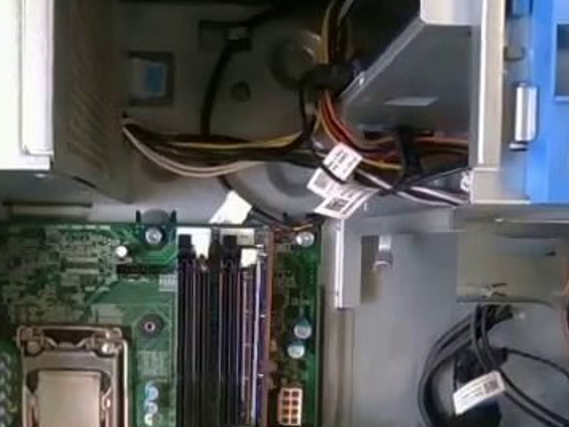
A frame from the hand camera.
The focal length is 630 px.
From this vantage point, how far off is the CPU socket seen at <71, 405>? Answer in cm. Tell me briefly. -> 28.6 centimeters from the camera.
So how far away from us is the spot at pixel <96, 101> in this picture? Answer in cm. Tell me briefly. -> Maybe 22.3 centimeters.
Between the spot at pixel <298, 319> and the CPU socket seen at <71, 405>, how far is it? Answer in cm. Tell me briefly. -> Straight line: 11.7 centimeters.
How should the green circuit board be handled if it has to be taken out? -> Disconnect the power, ground yourself against static, and hold the board by its edges.
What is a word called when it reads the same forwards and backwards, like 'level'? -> It is called a palindrome.
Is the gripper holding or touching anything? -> No gripper is visible in the photo, and nothing can be seen being held or touched.
Please tell me whether the spot at pixel <214, 130> or the spot at pixel <347, 106> is farther from the camera. Tell me briefly. -> That would be the spot at pixel <214, 130>.
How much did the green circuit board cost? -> I can't tell what the board cost from a photo.
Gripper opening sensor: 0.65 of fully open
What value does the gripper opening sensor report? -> 0.65 of fully open
